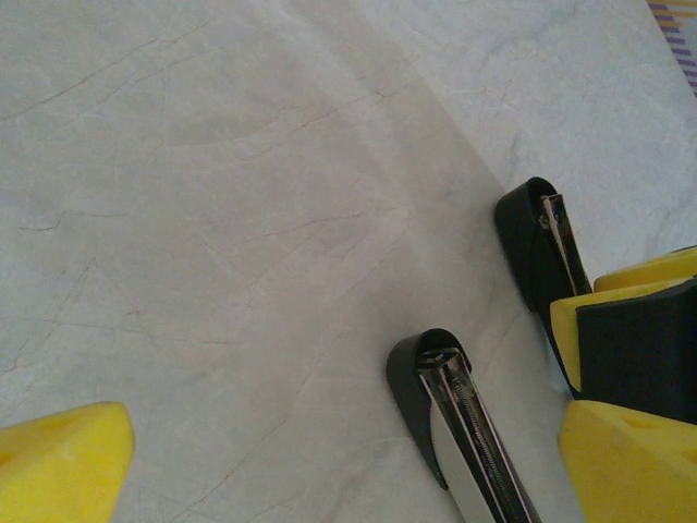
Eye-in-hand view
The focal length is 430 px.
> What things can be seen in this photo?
Two stapler-like objects with dark ends and metal strips, yellow gripper tips, a yellow and black piece at the right, and a bit of striped material lie on or over a pale veined surface.
> How much farther than the spot at pixel x=682, y=376 is the point at pixel x=468, y=426 from the camera?
3.1 centimeters
> In this picture, how far from the camera is the spot at pixel x=280, y=98?
19.2 centimeters
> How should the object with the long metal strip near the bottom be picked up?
Grip it gently across its narrow sides and keep it steady while lifting.
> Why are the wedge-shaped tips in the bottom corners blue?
They're yellow, not blue.
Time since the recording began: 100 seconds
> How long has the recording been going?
The recording has been going for 100 seconds.
